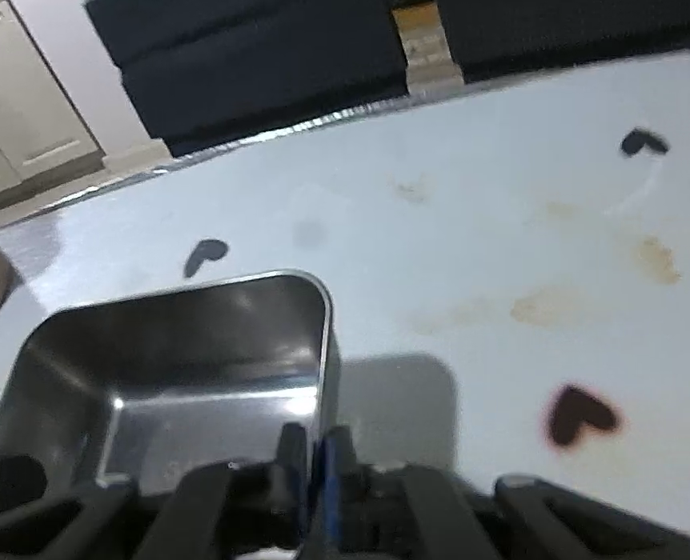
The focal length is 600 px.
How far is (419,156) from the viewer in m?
0.348

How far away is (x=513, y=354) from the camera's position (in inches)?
9.28

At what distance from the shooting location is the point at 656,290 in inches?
9.21

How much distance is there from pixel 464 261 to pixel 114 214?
271mm

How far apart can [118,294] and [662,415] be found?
0.997ft

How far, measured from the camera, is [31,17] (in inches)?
68.10

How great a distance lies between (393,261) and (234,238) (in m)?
0.106

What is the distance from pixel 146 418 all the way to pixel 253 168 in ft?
0.768

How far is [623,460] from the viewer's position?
189 millimetres

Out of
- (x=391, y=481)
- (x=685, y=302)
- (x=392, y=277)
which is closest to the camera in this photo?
(x=391, y=481)

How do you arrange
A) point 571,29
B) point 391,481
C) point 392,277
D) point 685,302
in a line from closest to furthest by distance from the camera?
point 391,481 → point 685,302 → point 392,277 → point 571,29

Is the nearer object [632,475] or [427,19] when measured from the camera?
[632,475]

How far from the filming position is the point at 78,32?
5.851 feet

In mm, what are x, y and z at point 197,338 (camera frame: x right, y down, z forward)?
(-49, 19, 192)

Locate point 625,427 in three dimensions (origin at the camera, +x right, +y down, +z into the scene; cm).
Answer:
(10.4, 5.3, 19.7)

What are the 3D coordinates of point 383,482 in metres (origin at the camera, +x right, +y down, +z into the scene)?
(0.007, 0.035, 0.097)

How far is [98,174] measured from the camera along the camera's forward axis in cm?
218.0

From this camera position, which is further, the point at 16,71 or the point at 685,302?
the point at 16,71

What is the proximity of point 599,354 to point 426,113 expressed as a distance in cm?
21.6

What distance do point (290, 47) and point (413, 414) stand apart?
0.614 meters

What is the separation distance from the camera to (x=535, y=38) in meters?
0.685

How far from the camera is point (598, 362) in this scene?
0.722 ft

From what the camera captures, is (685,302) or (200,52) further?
(200,52)
